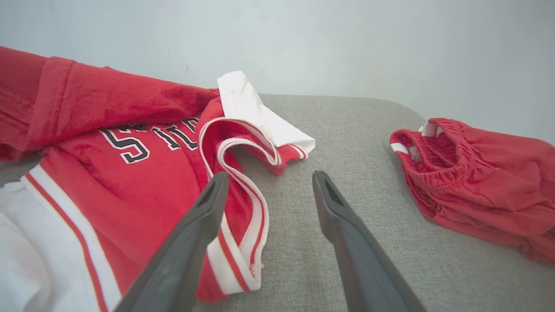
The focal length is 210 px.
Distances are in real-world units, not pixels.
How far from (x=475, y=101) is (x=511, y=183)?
598 millimetres

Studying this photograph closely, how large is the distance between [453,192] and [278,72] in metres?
0.465

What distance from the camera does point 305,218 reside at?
17.2 cm

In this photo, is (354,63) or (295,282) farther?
(354,63)

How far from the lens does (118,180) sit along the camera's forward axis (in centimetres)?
16.8

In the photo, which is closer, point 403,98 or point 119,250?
point 119,250

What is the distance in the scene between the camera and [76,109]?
0.604 feet

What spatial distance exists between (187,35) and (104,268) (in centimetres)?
50.6

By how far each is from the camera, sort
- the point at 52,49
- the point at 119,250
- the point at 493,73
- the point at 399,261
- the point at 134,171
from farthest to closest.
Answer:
the point at 493,73, the point at 52,49, the point at 134,171, the point at 399,261, the point at 119,250

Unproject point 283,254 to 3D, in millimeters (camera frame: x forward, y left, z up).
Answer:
(150, -4, -58)

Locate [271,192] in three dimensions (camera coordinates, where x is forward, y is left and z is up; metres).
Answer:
(0.190, 0.006, -0.018)

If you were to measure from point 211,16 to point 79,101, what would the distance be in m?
0.376

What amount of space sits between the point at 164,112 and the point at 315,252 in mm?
207

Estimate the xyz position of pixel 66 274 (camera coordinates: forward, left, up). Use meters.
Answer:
(0.127, 0.135, -0.065)

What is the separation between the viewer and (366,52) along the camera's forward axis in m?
0.497

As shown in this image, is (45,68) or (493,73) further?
(493,73)

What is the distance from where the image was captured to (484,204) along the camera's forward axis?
159 mm

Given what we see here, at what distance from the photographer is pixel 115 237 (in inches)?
5.33

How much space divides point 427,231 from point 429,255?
0.023 meters

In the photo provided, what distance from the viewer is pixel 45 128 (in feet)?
0.567

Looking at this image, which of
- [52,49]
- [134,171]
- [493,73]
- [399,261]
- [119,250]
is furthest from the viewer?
[493,73]

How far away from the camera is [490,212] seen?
162 millimetres

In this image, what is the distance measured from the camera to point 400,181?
0.218 metres
